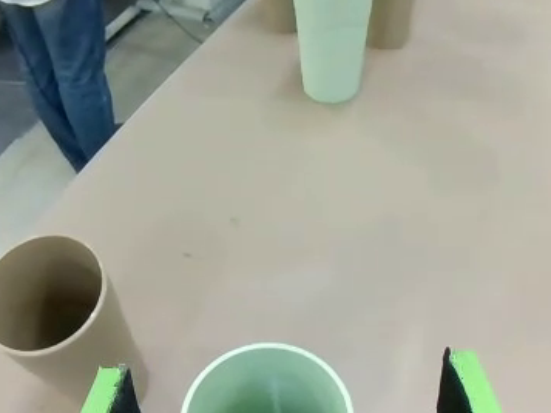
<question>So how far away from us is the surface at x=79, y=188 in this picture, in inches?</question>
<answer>About 22.7 inches from the camera.</answer>
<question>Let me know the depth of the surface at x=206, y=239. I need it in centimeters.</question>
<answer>About 53.1 centimeters from the camera.</answer>
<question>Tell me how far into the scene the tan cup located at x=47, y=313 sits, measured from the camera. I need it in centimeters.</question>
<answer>About 38.3 centimeters.</answer>
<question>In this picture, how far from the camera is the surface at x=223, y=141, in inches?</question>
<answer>Approximately 24.0 inches.</answer>
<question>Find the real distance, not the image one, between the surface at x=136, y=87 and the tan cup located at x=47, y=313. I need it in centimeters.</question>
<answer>roughly 177.5 centimeters</answer>
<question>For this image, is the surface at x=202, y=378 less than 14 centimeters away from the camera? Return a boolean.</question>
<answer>false</answer>
